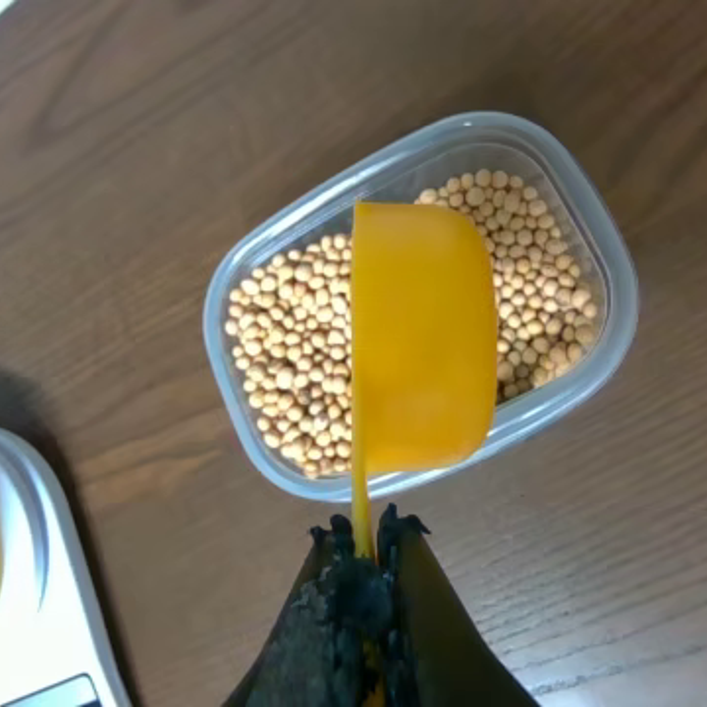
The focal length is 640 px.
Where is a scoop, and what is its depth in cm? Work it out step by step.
Pixel: (423, 291)
Endpoints: (352, 379), (493, 379)
Apparent size = 493 - 352 = 141 px
Real size ≈ 2.8 cm
Distance = focal length * real size / apparent size = 640 * 2.8 / 141 = 12.7 cm
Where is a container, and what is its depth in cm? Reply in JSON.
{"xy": [476, 140], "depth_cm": 24.1}
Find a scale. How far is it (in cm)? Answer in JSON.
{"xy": [30, 660], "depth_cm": 34.1}
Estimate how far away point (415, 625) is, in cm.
6.7
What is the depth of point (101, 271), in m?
0.38
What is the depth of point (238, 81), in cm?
36.2
